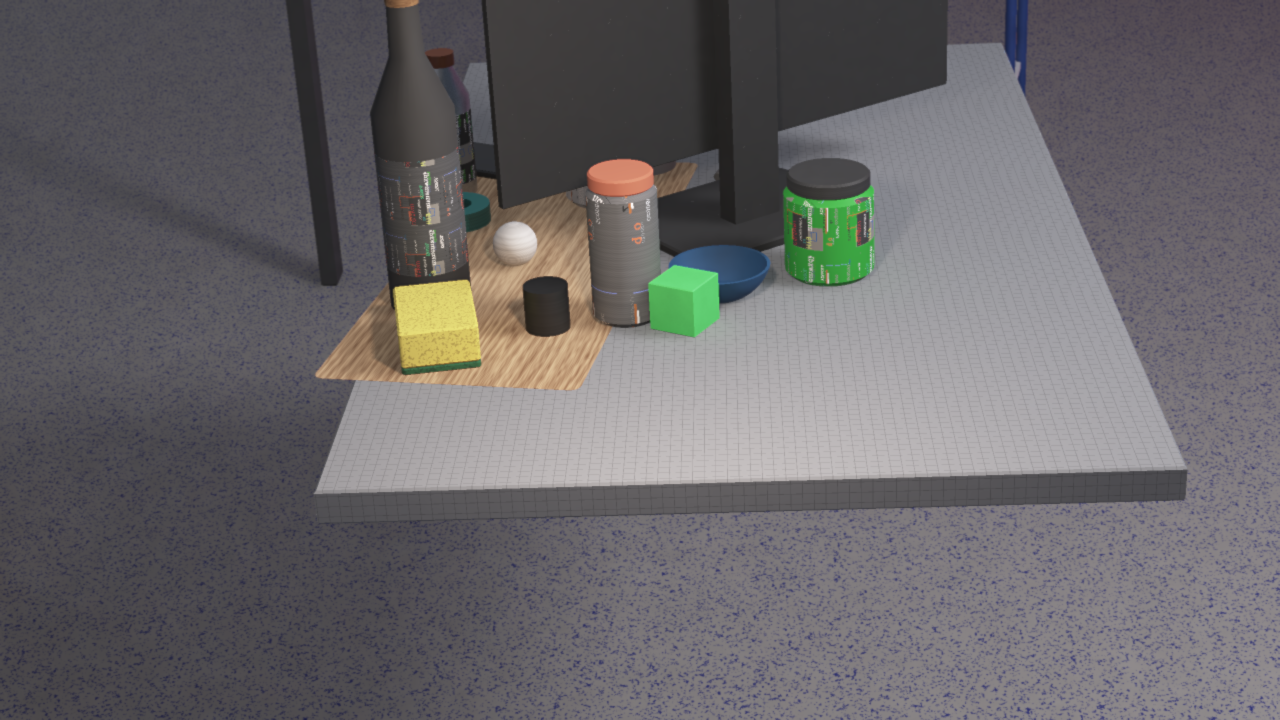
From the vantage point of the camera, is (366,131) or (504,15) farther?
(366,131)

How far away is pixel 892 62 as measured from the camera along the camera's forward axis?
2.123m

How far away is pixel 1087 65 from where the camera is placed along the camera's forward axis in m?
4.947

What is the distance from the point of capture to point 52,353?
3719 millimetres

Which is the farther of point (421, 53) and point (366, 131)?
point (366, 131)

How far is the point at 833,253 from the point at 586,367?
0.888 ft

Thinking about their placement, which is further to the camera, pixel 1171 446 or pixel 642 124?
pixel 642 124

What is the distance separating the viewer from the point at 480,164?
2241 mm

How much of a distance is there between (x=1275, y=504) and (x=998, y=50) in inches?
35.25

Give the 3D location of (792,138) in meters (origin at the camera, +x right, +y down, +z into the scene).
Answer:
(0.169, -0.246, 2.293)

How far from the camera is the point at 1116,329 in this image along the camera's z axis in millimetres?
1798

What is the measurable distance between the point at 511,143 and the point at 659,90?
16.7 cm

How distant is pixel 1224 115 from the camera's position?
4.572 metres

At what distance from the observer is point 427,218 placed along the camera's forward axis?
1856 millimetres

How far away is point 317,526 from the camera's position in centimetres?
309.6

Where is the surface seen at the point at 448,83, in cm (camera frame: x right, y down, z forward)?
(-19.7, -28.5, 212.7)

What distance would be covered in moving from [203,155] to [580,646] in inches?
89.49
